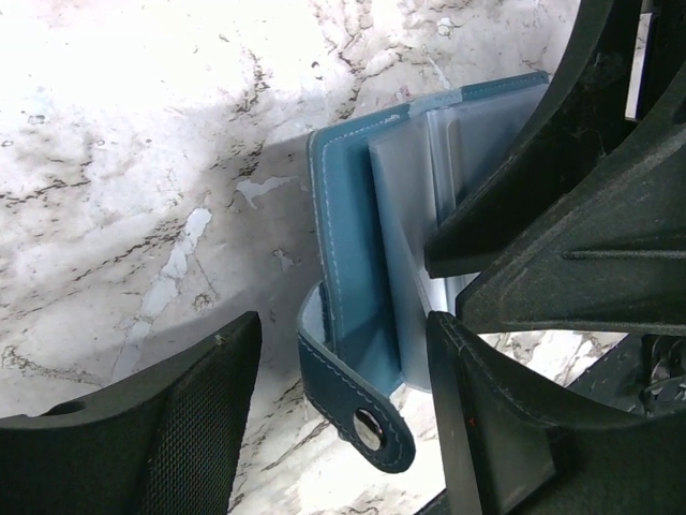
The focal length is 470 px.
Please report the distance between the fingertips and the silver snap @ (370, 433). 0.040 meters
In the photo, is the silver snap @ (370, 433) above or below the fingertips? below
